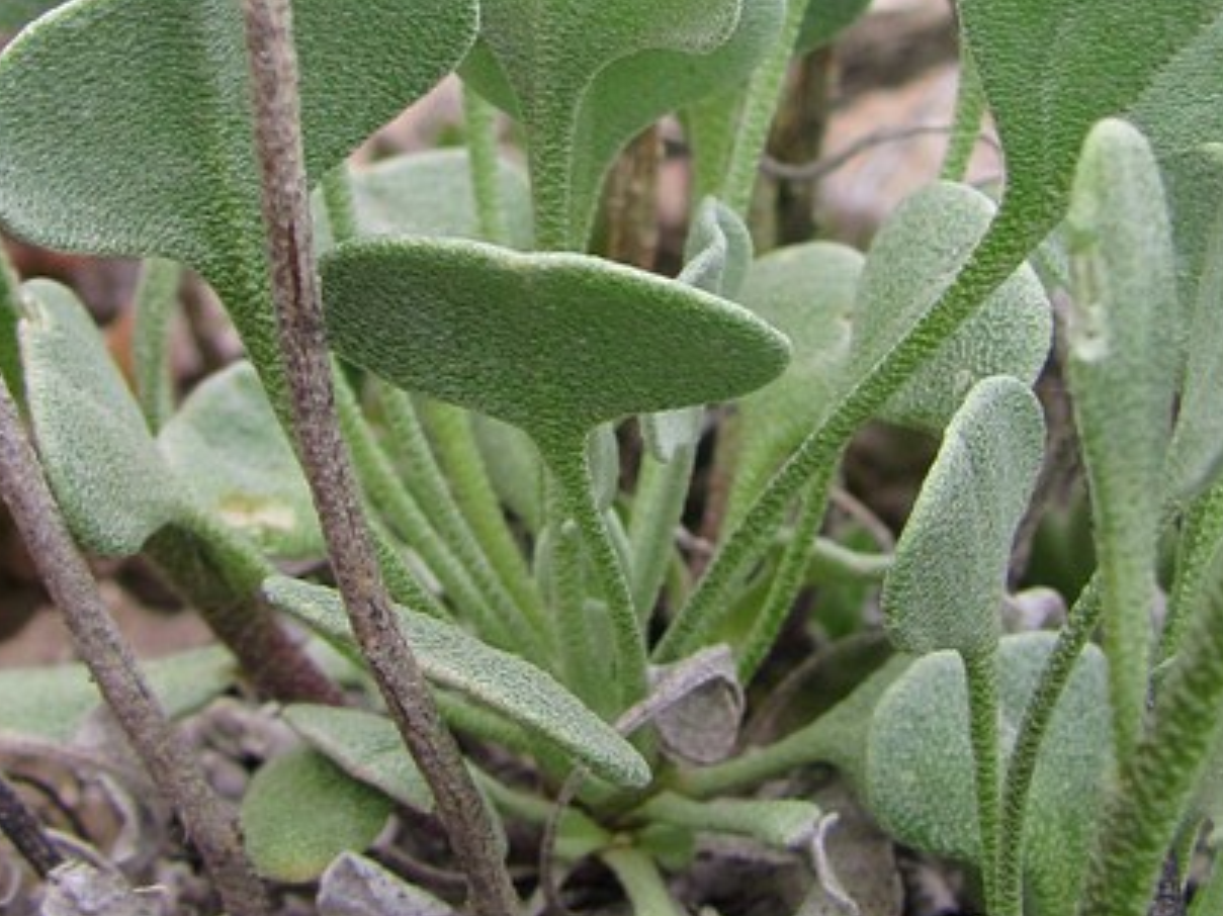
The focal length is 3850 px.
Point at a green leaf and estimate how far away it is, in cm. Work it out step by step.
Pixel: (1121, 386)
Endpoints: (1115, 119), (1127, 750)
Apparent span = √((1127 − 1115)² + (750 − 119)²) = 631 px
True span ≈ 3.5 cm
Distance from the camera = focal length × true span ÷ apparent span = 3850 × 3.5 ÷ 631 = 21.4 cm
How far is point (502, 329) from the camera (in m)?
0.228
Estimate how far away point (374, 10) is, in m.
0.228
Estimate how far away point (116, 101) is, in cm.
22.8
